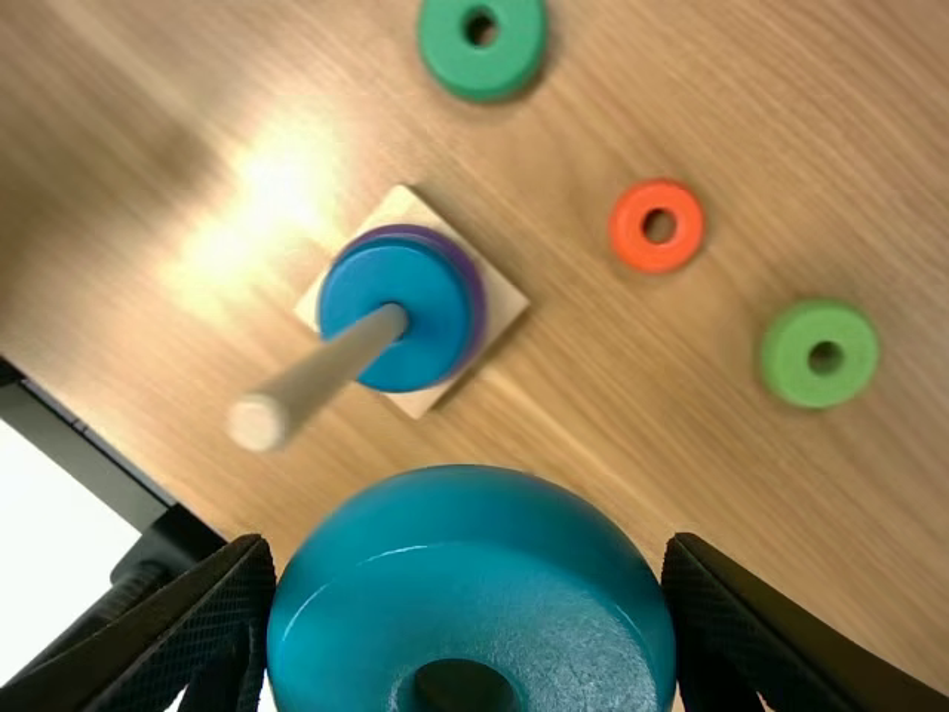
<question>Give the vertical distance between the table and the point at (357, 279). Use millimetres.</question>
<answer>It's 57 millimeters up.</answer>
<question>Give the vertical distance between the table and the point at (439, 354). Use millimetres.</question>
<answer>It's 57 millimeters up.</answer>
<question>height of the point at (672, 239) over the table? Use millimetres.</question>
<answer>Its height is 20 millimeters.</answer>
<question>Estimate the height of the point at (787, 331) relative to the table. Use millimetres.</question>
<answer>It's 19 millimeters up.</answer>
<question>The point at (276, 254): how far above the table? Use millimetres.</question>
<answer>Its height is 0 millimeters.</answer>
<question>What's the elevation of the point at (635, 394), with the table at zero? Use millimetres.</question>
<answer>Its height is 0 millimeters.</answer>
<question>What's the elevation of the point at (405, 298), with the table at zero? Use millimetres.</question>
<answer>Its height is 58 millimeters.</answer>
